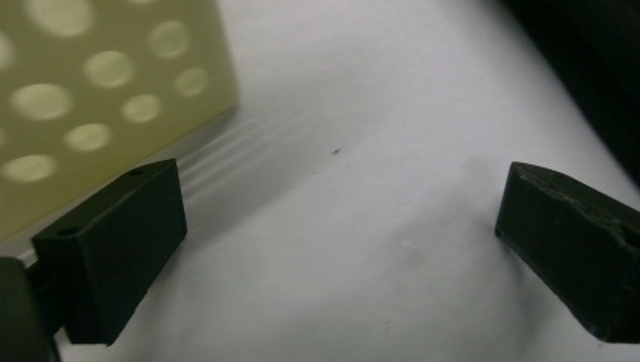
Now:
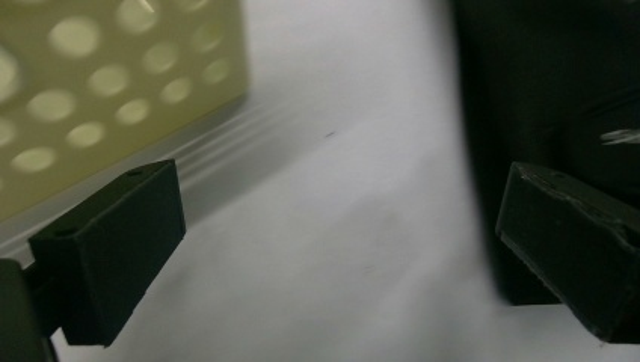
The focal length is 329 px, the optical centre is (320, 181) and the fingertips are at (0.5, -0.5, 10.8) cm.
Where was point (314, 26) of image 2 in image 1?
[315, 23]
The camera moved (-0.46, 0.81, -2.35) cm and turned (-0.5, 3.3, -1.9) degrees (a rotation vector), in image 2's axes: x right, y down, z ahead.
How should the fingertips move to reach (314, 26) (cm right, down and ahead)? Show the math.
In image 1: (315, 23)
Lens distortion: small
Corrected for the turn = (315, 23) rotated by (0.5, -3.3, 1.9) degrees = (301, 19)
Disparity in x = 301 − 314 = -13 px
Pixels from centre = 301 − 320 = -19 px
Depth = (focal length × move right − pixels from centre × move ahead) / disparity = (329 × (-0.46) − (-19) × (-2.35)) / (-13) = (-151.34 − 44.65) / (-13) = -195.99 / (-13) = 15.1 cm
Right of the camera = (x − centre x) × depth / focal length = (314 − 320) × 15.1 / 329 = -0.3 cm
Down from the camera = (y − centre y) × depth / focal length = (26 − 181) × 15.1 / 329 = -7.1 cm
Offset = (right, down, depth) − fingertips = (-0.3, -7.1, 15.1) − (0.5, -0.5, 10.8) = (-0.8, -6.6, 4.3) cm
Between the fingers? no
